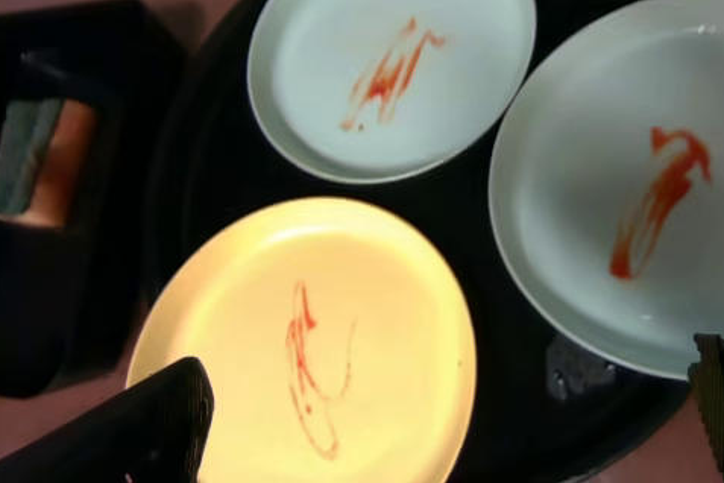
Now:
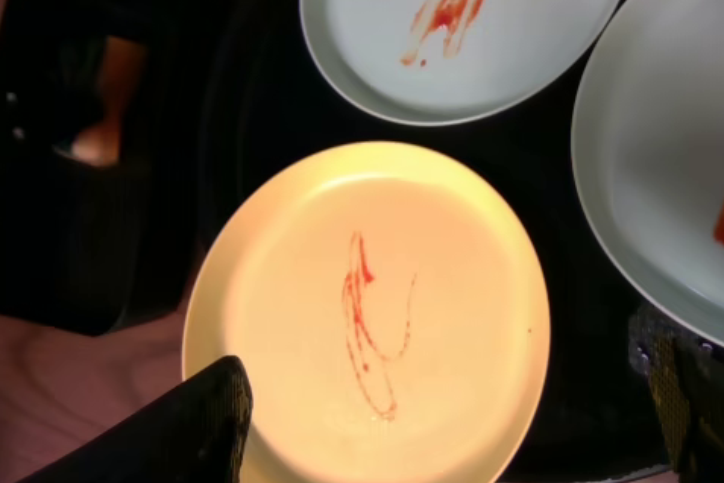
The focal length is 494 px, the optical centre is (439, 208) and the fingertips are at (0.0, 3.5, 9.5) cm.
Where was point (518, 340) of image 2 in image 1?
[448, 375]
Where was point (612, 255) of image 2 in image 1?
[527, 292]
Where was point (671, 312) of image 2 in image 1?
[580, 339]
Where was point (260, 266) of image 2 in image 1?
[205, 318]
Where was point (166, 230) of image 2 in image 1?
[109, 288]
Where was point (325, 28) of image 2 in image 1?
[271, 95]
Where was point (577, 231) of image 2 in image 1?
[498, 273]
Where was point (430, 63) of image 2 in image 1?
[366, 127]
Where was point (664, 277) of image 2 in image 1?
[571, 309]
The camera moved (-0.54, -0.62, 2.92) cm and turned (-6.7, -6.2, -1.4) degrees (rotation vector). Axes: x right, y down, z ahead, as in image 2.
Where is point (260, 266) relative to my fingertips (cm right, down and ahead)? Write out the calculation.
Match in image 1: (205, 318)
Lens distortion: small
Corrected for the turn = (205, 318) rotated by (6.7, 6.2, 1.4) degrees = (269, 250)
Shift in y = 250 - 266 = -16 px
Pixels from centre = 250 - 208 = 42 px
Depth = (focal length * move down - pixels from centre * move ahead) / shift = (494 * (-0.62) - 42 * 2.92) / (-16) = (-306.28 - 122.64) / (-16) = -428.92 / (-16) = 26.8 cm
Right of the camera = (x - centre x) * depth / focal length = (260 - 439) * 26.8 / 494 = -9.7 cm
Down from the camera = (y - centre y) * depth / focal length = (266 - 208) * 26.8 / 494 = 3.1 cm
From the fingertips = (right, down, depth) - fingertips = (-9.7, 3.1, 26.8) - (0.0, 3.5, 9.5) = (-9.7, -0.4, 17.3) cm
Between the fingers? no
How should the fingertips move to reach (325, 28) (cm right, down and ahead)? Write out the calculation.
Match in image 1: (271, 95)
Lens distortion: small
Corrected for the turn = (271, 95) rotated by (6.7, 6.2, 1.4) degrees = (328, 33)
Shift in y = 33 - 28 = 5 px, too small to triangulate
Depth by eye ≈ 29.2 cm
Right of the camera = (x - centre x) * depth / focal length = (325 - 439) * 29.2 / 494 = -6.7 cm
Down from the camera = (y - centre y) * depth / focal length = (28 - 208) * 29.2 / 494 = -10.6 cm
From the fingertips = (right, down, depth) - fingertips = (-6.7, -10.6, 29.2) - (0.0, 3.5, 9.5) = (-6.7, -14.1, 19.7) cm
Between the fingers? no
